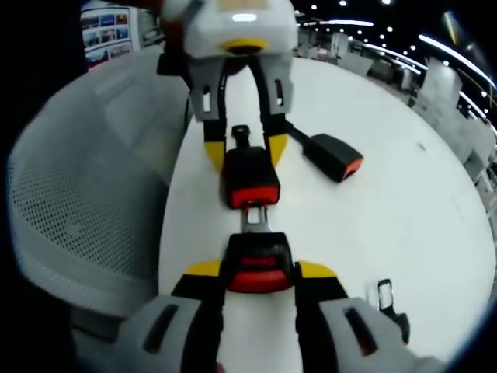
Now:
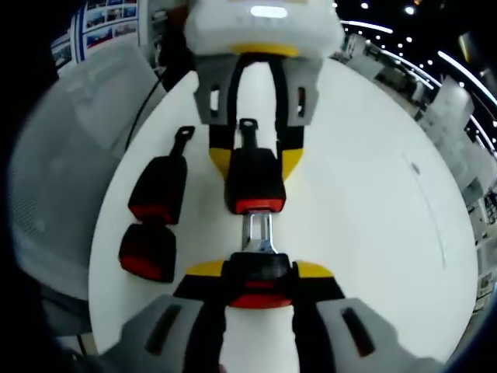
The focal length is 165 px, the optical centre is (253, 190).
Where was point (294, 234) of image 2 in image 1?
[365, 196]
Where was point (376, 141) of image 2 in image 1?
[387, 129]
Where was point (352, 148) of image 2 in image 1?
[374, 135]
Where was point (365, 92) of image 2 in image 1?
[364, 89]
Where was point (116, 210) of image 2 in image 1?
[192, 202]
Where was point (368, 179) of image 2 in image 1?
[393, 157]
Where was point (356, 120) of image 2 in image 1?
[368, 114]
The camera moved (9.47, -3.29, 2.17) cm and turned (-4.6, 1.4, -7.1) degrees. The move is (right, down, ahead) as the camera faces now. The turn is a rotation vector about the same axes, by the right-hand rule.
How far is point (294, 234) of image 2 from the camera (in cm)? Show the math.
Match in image 1: (365, 196)
Lens distortion: too large to triangulate
Depth by eye: about 15.6 cm
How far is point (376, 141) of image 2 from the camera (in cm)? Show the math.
Match in image 1: (387, 129)
Lens distortion: too large to triangulate
Depth by eye: about 28.1 cm
